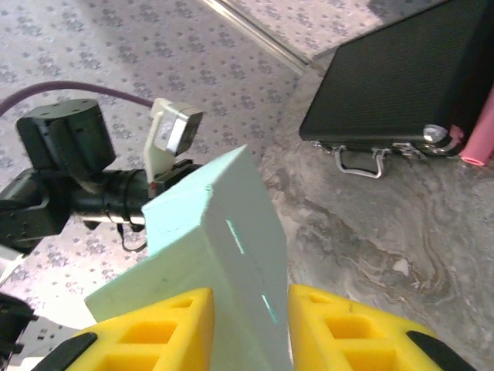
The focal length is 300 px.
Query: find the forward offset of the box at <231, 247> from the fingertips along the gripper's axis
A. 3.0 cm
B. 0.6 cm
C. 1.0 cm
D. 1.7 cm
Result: A.
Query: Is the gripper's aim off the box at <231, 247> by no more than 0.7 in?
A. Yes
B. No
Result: A.
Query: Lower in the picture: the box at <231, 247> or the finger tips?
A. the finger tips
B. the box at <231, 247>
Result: A.
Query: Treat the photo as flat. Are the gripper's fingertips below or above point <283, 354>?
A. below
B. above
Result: B.
